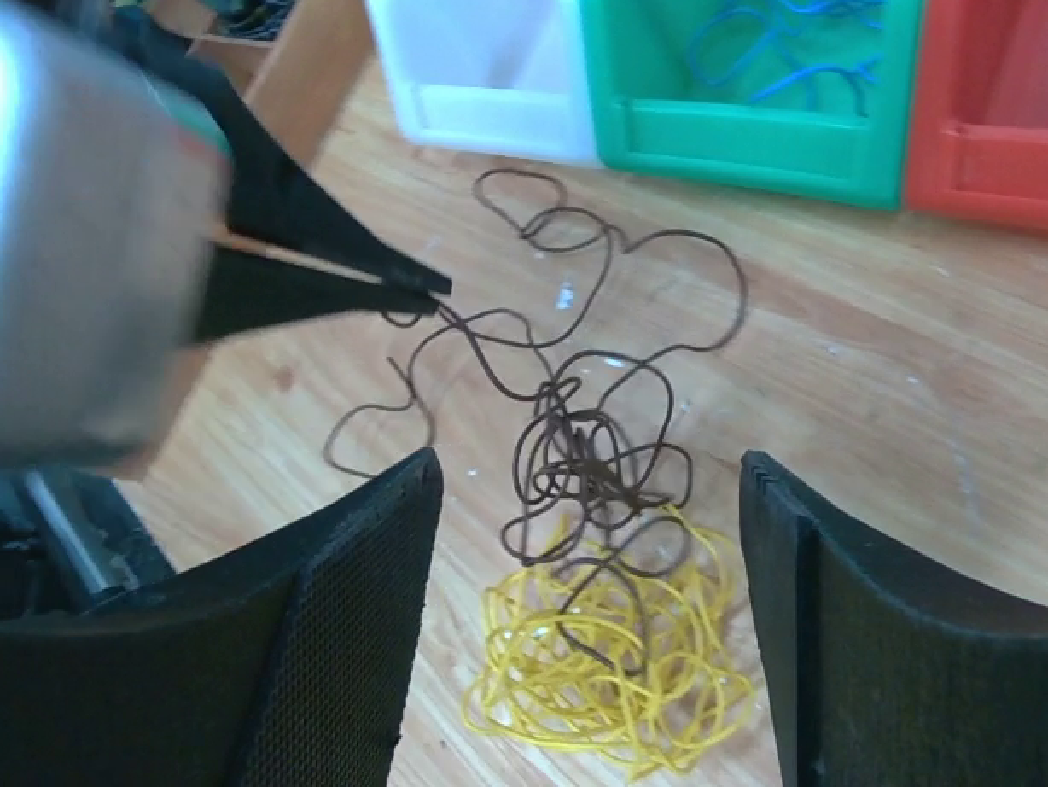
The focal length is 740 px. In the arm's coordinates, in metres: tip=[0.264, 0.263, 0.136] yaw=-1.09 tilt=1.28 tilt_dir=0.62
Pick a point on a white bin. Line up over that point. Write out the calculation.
White bin: at (475, 26)
Where the gripper would land: (592, 469)
Error right in the picture ≈ -0.117 m
Error up in the picture ≈ 0.262 m
Picture right, in the arm's axes = (cos(yaw), sin(yaw)) = (cos(-1.09), sin(-1.09)) = (0.462, -0.887)
Picture up, in the arm's axes = (-sin(yaw), cos(yaw)) = (0.887, 0.462)
Move = error right × picture right + error up × picture up = -0.117 × (0.462, -0.887) + 0.262 × (0.887, 0.462) = (0.178, 0.225) m
Goal = tip + move = (0.264, 0.263) + (0.178, 0.225) = (0.442, 0.488) m
Length of the move = √(0.178² + 0.225²) = 0.287 m
Lined up before the move (within 0.02 m)? 0.287 ≥ 0.02, so no
